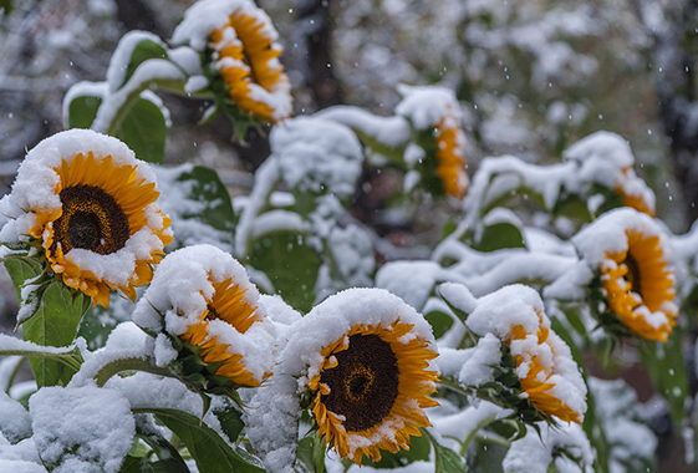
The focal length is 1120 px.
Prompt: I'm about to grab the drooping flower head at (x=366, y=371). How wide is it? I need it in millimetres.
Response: 159 millimeters

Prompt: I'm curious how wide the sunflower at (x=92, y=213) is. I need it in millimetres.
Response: 163 millimeters

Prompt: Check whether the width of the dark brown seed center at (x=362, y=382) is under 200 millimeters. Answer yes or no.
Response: yes

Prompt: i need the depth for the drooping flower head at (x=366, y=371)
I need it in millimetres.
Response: 1044 millimeters

